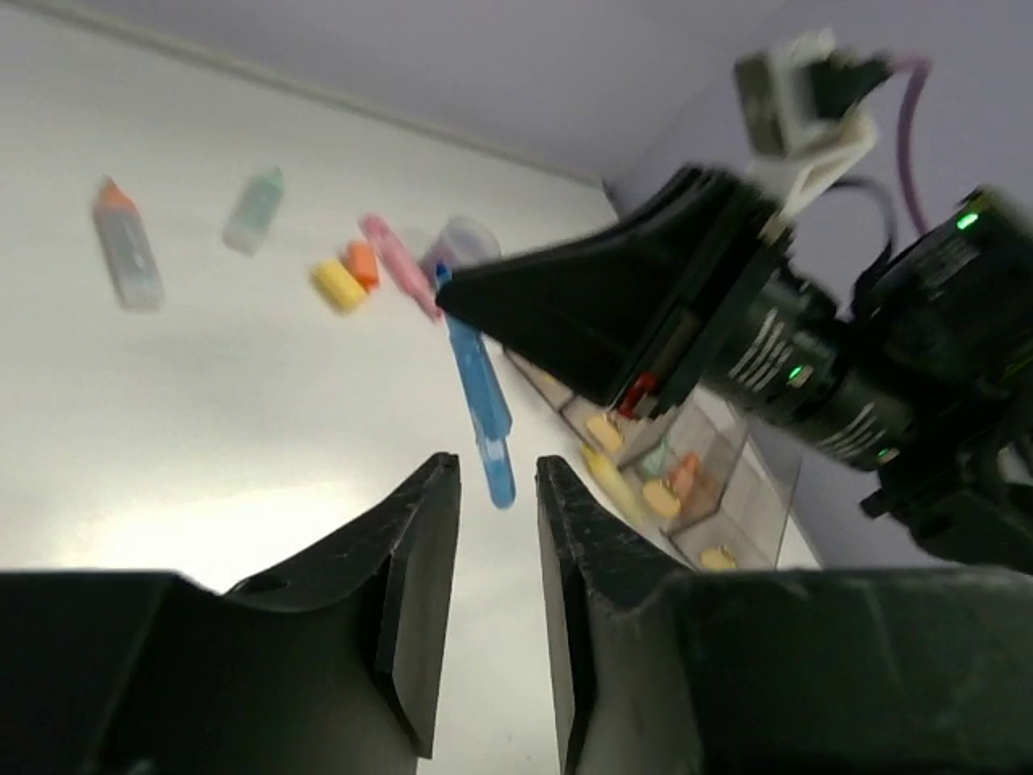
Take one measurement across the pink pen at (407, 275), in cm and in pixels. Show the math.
True size: about 11.7 cm
Edge pixels: (365, 214), (438, 319)
Size in pixels = sqrt((438 - 365)^2 + (319 - 214)^2) = 128 px
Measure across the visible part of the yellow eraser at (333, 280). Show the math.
True size: about 4.4 cm
Edge pixels: (319, 264), (357, 306)
Size in pixels = sqrt((357 - 319)^2 + (306 - 264)^2) = 57 px
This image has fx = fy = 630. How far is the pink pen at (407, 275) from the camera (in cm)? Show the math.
Distance from the camera = focal length * true size / size in pixels = 630 * 11.7 / 128 = 57.6 cm
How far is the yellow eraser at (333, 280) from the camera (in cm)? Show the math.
Distance from the camera = focal length * true size / size in pixels = 630 * 4.4 / 57 = 48.6 cm
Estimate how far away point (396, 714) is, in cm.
8.1
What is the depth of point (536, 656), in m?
0.437
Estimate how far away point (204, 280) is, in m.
0.438
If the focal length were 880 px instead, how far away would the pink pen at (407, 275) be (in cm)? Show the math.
Distance from the camera = focal length * true size / size in pixels = 880 * 11.7 / 128 = 80.4 cm
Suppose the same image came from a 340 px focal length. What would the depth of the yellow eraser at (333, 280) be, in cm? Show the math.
Distance from the camera = focal length * true size / size in pixels = 340 * 4.4 / 57 = 26.2 cm
